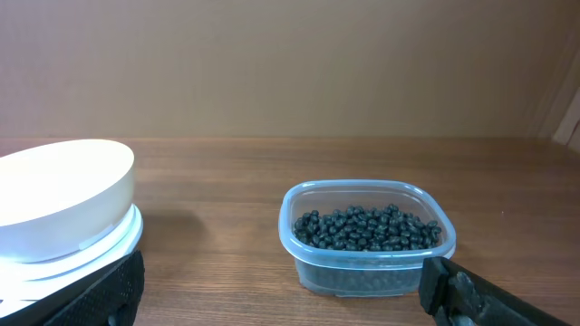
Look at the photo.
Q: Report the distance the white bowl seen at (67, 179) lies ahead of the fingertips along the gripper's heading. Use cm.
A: Something like 25.2 cm.
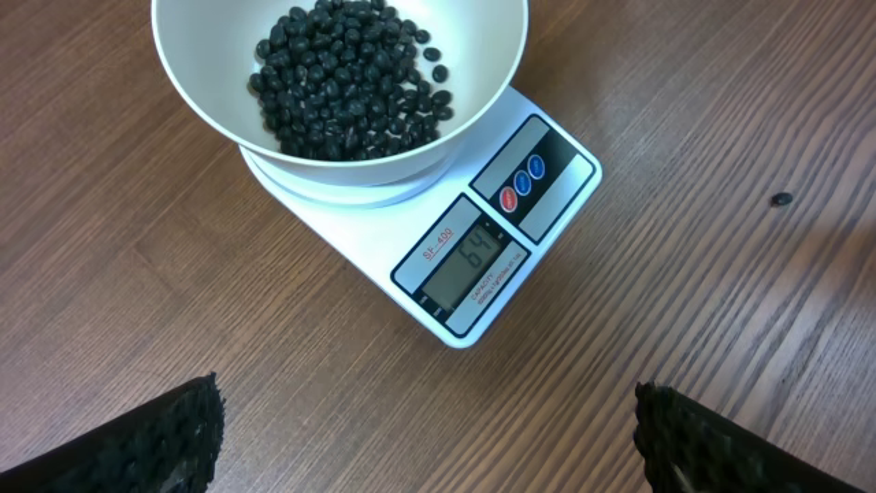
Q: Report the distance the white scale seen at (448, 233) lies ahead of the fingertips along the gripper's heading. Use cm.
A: Something like 16.8 cm.
